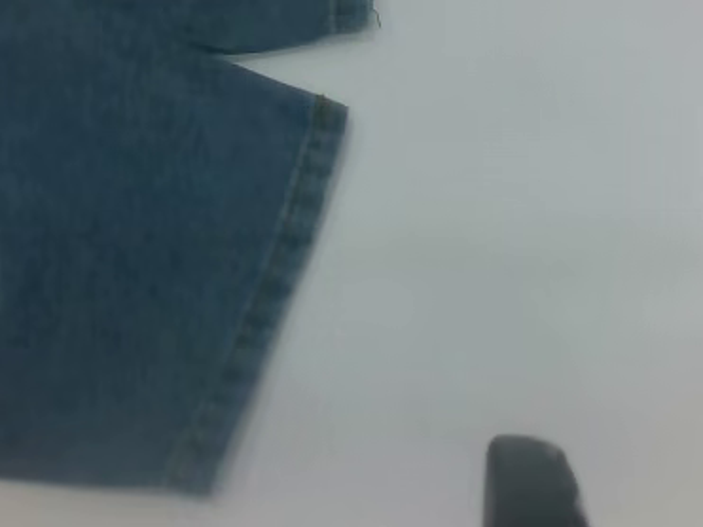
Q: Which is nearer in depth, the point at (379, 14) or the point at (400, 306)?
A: the point at (400, 306)
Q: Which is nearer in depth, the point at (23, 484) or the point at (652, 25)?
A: the point at (23, 484)
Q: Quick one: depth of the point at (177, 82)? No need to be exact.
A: ~21 inches
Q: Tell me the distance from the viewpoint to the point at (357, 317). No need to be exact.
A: ~18 inches
